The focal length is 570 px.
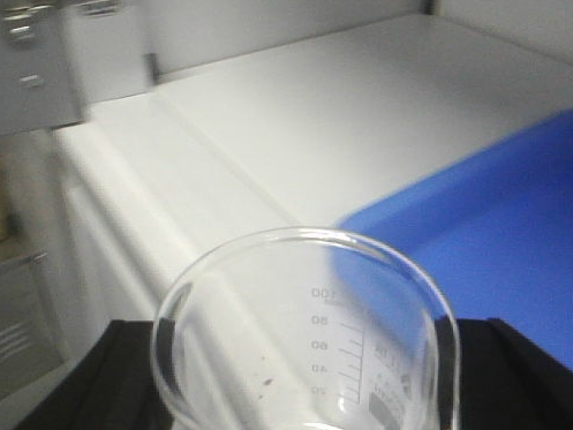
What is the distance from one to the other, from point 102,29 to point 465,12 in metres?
0.391

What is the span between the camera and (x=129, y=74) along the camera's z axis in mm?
481

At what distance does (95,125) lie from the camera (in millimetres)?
460

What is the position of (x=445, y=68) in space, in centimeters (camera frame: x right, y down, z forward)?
(15.0, -13.9, 53.5)

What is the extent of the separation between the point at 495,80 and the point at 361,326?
446mm

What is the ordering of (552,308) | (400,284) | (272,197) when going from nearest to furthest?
(400,284) < (552,308) < (272,197)

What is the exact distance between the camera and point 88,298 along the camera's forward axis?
0.593m

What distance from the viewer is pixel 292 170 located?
0.399m

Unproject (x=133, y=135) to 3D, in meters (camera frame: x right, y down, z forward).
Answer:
(-0.118, -0.061, 0.443)

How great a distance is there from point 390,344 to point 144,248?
9.56 inches

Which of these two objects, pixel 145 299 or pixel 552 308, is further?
pixel 145 299

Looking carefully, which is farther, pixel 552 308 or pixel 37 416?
pixel 552 308

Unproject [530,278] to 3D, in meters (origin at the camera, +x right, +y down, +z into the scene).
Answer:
(0.133, 0.035, 0.308)

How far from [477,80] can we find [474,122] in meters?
0.082

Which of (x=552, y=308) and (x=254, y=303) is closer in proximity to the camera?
(x=254, y=303)

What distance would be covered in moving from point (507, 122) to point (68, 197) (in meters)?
0.381

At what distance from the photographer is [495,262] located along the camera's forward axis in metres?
0.317

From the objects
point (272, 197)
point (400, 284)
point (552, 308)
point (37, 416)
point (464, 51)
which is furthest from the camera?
point (464, 51)

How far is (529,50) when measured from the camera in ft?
1.872

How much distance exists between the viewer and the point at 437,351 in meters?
0.104

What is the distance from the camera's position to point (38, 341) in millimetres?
1200

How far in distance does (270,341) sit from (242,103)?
0.372 meters

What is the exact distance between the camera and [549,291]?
0.300 metres
